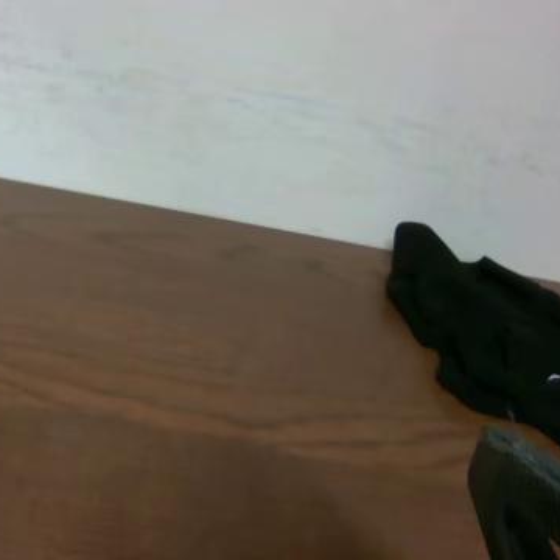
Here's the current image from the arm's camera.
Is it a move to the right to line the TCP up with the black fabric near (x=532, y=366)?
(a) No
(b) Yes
b

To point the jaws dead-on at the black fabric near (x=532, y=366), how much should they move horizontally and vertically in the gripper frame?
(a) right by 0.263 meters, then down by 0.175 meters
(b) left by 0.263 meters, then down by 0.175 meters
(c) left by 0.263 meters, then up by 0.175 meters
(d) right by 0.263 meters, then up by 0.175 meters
a

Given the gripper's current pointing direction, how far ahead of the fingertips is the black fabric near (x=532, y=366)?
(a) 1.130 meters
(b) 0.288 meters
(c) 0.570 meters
b

